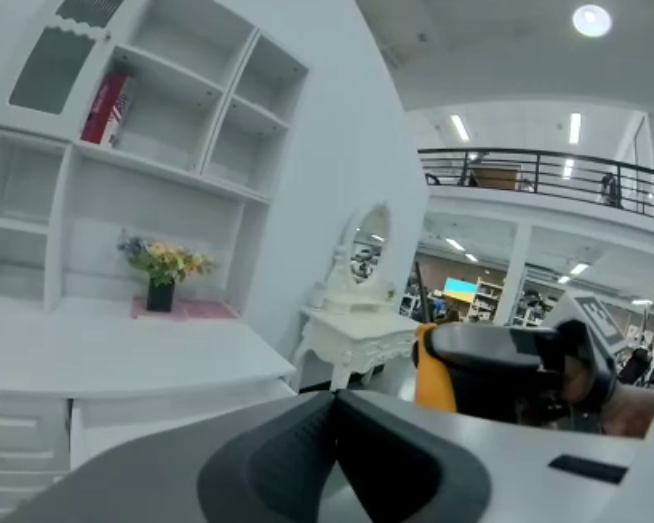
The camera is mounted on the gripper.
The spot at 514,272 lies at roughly 126.1 inches from the camera.
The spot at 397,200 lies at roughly 80.9 inches from the camera.
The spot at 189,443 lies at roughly 2.3 inches from the camera.
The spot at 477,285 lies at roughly 198.8 inches from the camera.
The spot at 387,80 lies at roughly 65.9 inches from the camera.
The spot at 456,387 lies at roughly 5.5 inches from the camera.
